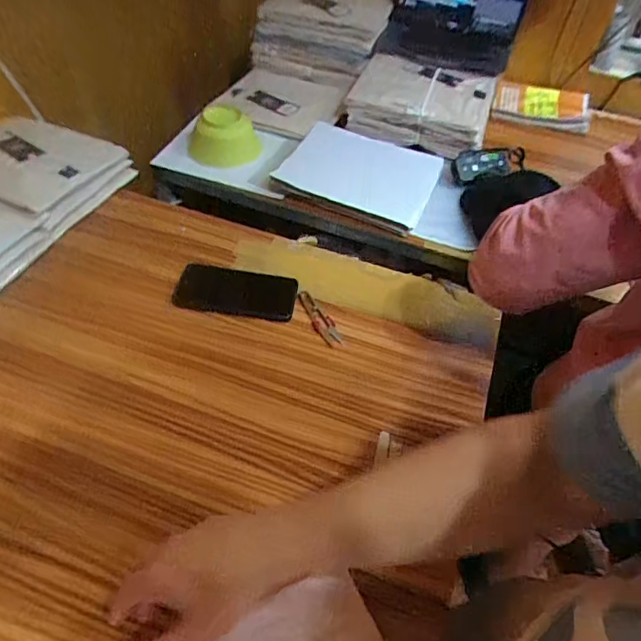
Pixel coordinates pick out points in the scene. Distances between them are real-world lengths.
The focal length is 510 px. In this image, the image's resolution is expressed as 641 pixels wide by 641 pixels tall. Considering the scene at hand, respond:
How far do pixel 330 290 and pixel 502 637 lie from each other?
0.451m

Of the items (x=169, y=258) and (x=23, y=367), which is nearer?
(x=23, y=367)

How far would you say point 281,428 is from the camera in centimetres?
59.3

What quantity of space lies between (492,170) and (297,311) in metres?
0.447

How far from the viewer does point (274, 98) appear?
3.267 feet

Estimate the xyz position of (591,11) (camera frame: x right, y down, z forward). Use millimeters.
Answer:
(554, -631, 1034)

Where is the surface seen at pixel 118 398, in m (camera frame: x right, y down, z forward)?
(-0.241, 0.093, 0.603)

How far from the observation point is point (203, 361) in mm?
639

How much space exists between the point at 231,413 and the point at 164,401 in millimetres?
82

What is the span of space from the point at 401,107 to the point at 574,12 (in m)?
0.449

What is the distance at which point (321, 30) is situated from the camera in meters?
0.945

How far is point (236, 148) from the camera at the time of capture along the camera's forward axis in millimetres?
934

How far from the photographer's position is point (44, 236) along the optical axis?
2.384 ft

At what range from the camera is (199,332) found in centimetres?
67.1

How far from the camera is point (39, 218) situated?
0.716 meters

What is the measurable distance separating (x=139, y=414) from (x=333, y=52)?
30.96 inches

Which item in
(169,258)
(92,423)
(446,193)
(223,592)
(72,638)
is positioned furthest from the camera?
(446,193)

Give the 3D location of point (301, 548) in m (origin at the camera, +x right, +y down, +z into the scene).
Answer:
(-0.014, 0.164, 0.365)

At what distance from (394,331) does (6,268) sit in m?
0.535

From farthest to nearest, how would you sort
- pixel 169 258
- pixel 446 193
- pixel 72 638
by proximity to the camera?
1. pixel 446 193
2. pixel 169 258
3. pixel 72 638

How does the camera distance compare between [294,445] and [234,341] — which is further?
[234,341]

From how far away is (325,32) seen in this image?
37.34 inches

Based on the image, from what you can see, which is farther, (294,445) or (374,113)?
(374,113)
